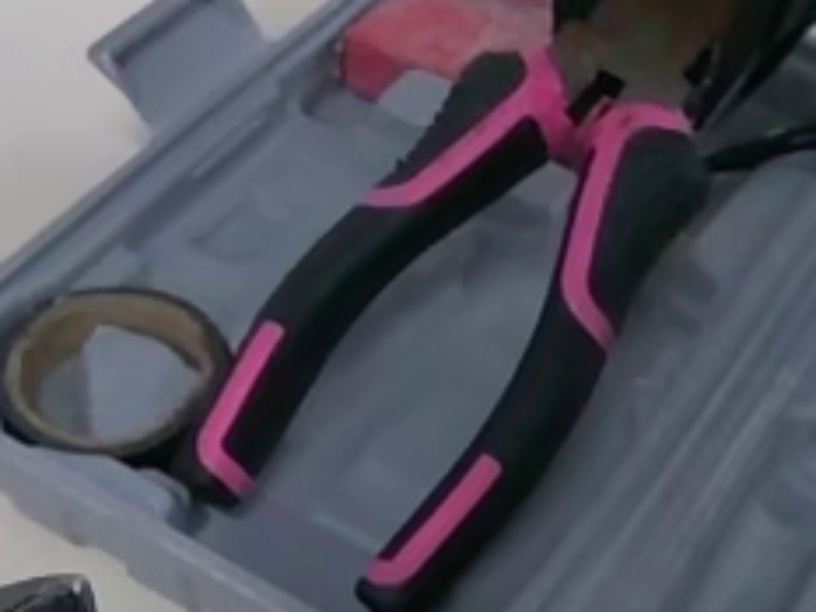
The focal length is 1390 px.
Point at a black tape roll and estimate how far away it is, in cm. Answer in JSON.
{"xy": [61, 330], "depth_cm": 25.5}
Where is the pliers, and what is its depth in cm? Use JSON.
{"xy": [604, 103], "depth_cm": 25.0}
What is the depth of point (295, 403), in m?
0.245
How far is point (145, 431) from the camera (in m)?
0.240
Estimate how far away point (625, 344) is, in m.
0.268
